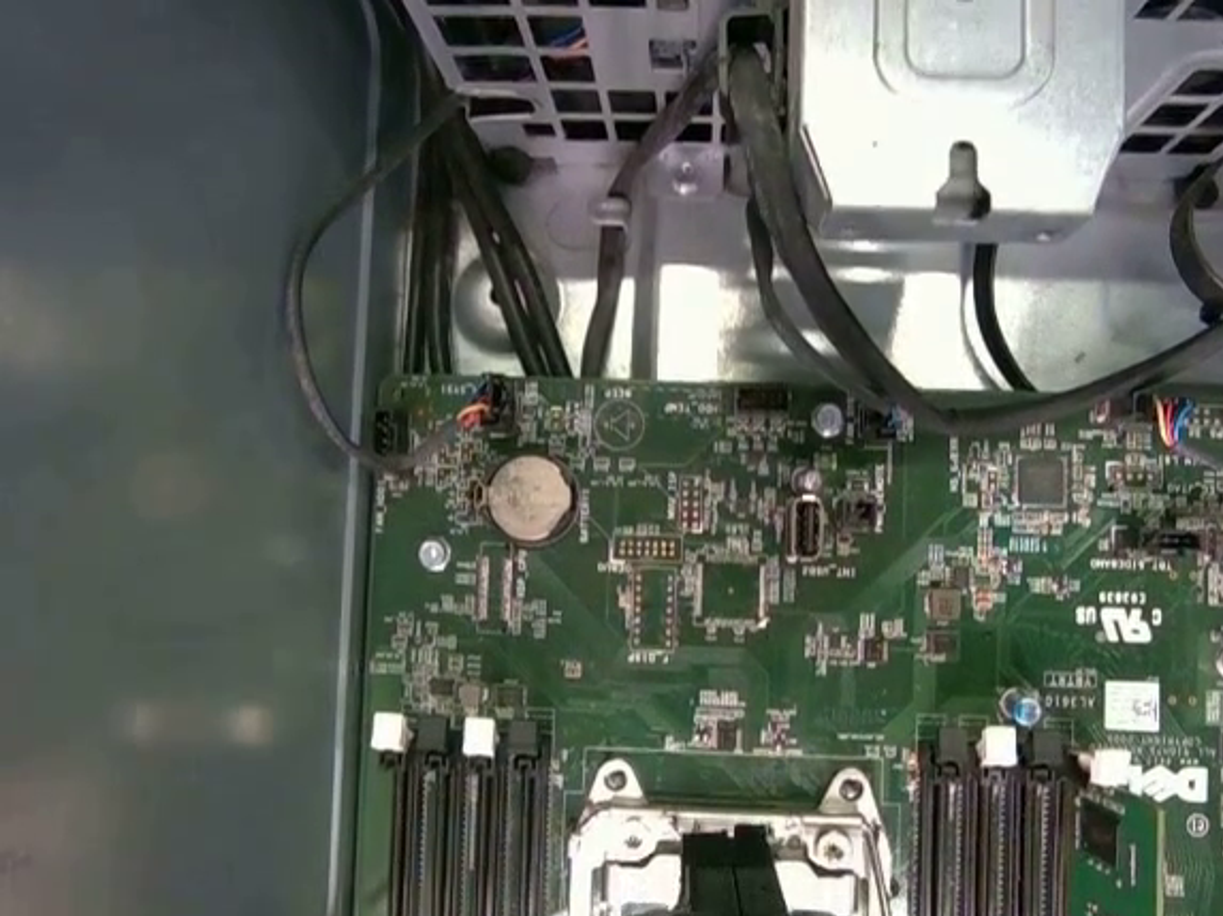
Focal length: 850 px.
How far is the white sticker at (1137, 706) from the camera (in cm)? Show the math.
True size: about 1.3 cm
Endpoints: (1104, 706), (1160, 706)
Apparent size = 1160 - 1104 = 56 px
Depth = focal length * true size / apparent size = 850 * 1.3 / 56 = 19.7 cm
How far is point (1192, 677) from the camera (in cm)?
20.0
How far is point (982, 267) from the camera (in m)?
0.213
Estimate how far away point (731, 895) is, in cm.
12.5
